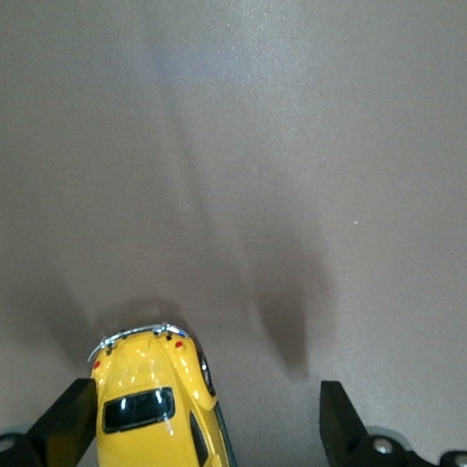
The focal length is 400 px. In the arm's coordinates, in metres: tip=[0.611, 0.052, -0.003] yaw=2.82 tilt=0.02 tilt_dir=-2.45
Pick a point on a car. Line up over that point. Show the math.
Car: pixel (149, 410)
Going straight down, the gripper lands at: (212, 390)
Offset right in the picture ≈ -0.019 m
Offset up in the picture ≈ 0.007 m (measured in the arm's xy plane; from this camera angle, the point appears below the landing spot)
Picture right, in the arm's axes = (cos(yaw), sin(yaw)) = (cos(2.82), sin(2.82)) = (-0.949, 0.316)
Picture up, in the arm's axes = (-sin(yaw), cos(yaw)) = (-0.316, -0.949)
Move = offset right × picture right + offset up × picture up = -0.019 × (-0.949, 0.316) + 0.007 × (-0.316, -0.949) = (0.016, -0.013) m
Target = tip + move = (0.611, 0.052) + (0.016, -0.013) = (0.627, 0.039) m
Distance to move = √(0.016² + (-0.013)²) = 0.021 m
Already lined up (within 0.02 m)? 0.021 ≥ 0.02, so no
